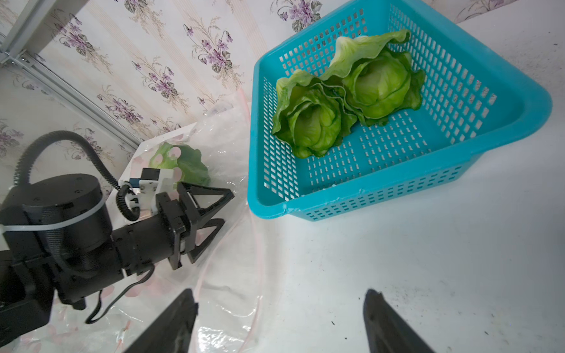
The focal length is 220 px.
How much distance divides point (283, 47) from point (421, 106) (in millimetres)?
268

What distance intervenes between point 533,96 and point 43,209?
0.407m

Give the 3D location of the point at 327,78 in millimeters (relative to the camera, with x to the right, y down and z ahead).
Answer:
(61, -124, 297)

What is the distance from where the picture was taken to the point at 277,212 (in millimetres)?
219

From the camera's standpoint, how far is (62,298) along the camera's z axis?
0.723 ft

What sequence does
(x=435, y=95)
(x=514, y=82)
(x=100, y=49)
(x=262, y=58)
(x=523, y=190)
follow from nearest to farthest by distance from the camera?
(x=514, y=82) → (x=523, y=190) → (x=435, y=95) → (x=262, y=58) → (x=100, y=49)

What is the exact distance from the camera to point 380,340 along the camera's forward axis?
8.0 centimetres

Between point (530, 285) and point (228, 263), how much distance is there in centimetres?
33.9

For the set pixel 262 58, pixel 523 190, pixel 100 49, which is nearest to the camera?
pixel 523 190

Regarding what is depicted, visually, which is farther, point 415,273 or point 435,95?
point 435,95

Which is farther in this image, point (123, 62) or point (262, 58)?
point (123, 62)

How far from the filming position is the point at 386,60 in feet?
0.959

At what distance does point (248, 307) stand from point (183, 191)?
17.3 centimetres

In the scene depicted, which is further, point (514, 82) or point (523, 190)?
point (523, 190)

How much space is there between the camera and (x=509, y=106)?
0.182m

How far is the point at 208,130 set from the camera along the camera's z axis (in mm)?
619

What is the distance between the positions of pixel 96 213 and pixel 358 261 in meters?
0.290

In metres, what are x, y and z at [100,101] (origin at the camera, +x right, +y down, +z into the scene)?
(-0.619, -0.238, 0.718)

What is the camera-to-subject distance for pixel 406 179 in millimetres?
186

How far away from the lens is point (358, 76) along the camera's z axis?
0.304m

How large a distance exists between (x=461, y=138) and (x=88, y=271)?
0.430 m

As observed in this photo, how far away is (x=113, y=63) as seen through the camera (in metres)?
0.602

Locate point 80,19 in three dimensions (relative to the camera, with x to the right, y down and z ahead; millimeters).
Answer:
(-498, -361, 520)
